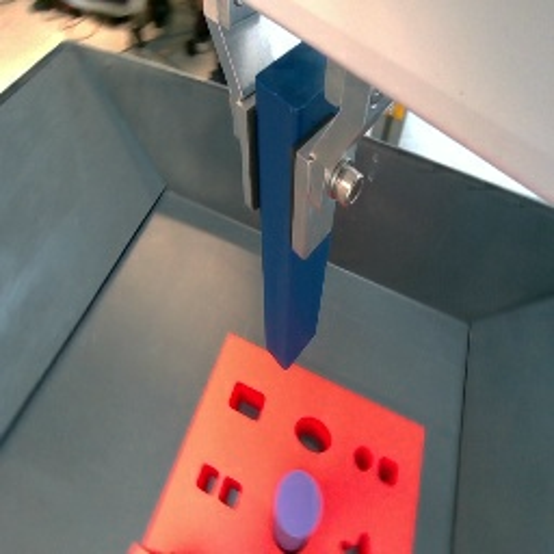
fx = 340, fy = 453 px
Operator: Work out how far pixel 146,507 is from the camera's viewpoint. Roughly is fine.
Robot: About 37 cm.
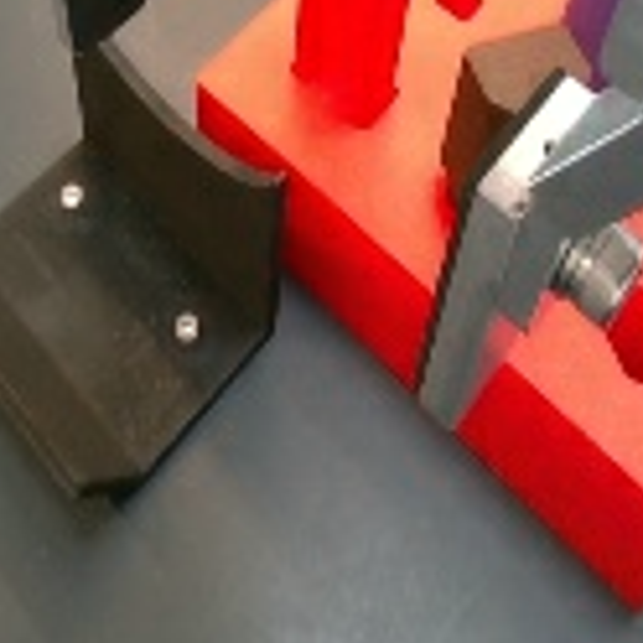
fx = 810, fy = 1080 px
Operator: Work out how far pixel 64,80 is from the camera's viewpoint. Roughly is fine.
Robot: About 40 cm.
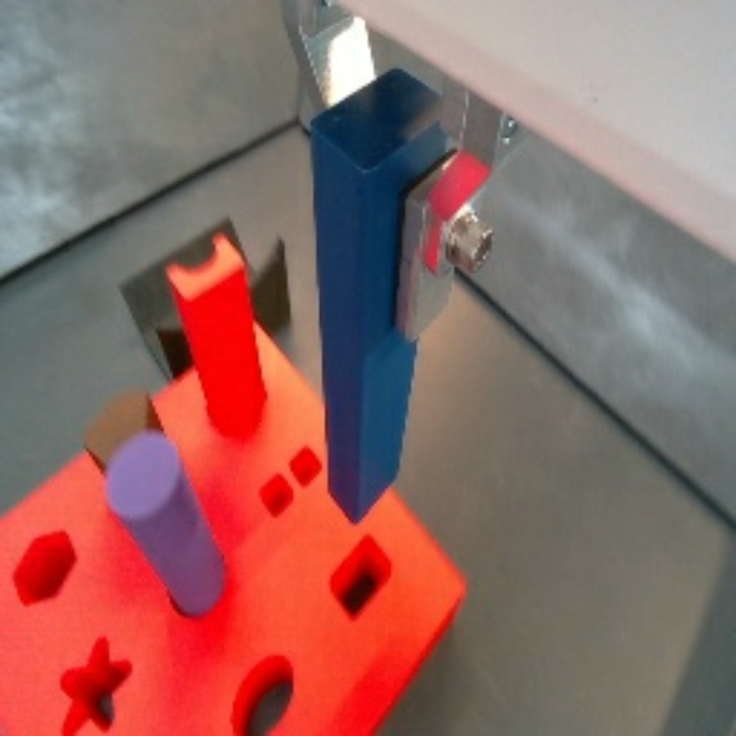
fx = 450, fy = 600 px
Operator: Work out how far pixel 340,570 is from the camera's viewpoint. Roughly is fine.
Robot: About 29 cm.
